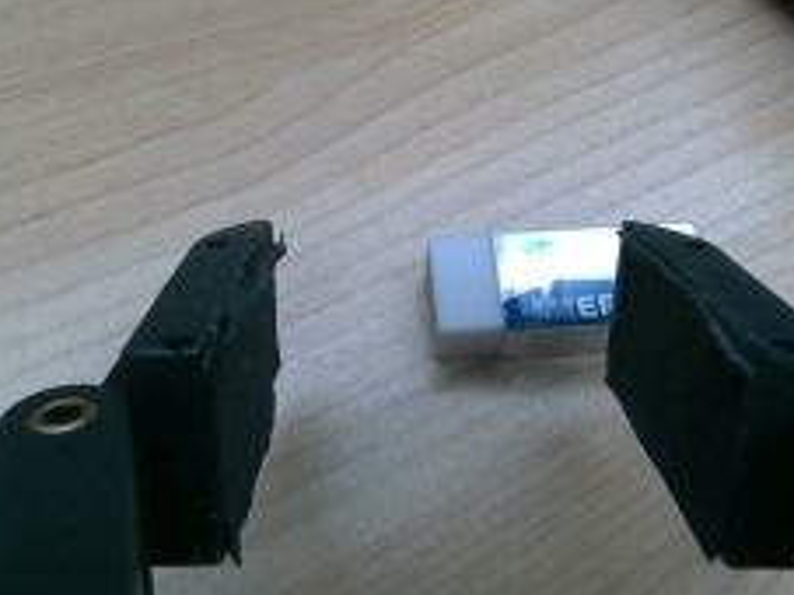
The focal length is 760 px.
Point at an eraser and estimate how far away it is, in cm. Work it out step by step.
Location: (522, 281)
Endpoints: (522, 231), (528, 353)
Size in the image = sqrt((528 - 522)^2 + (353 - 231)^2) = 122 px
True size: about 1.9 cm
Distance = focal length * true size / size in the image = 760 * 1.9 / 122 = 11.8 cm
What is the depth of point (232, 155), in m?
0.146
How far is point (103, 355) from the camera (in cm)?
12.4
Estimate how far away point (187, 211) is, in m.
0.139
